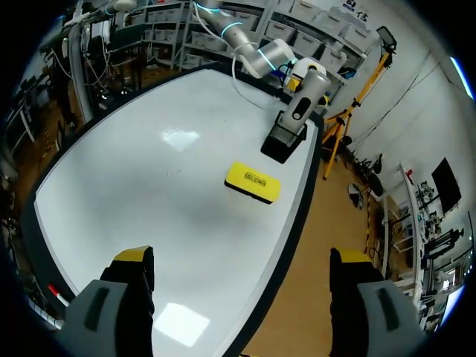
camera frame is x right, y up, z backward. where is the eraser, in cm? 2.2, -0.1, -30.6
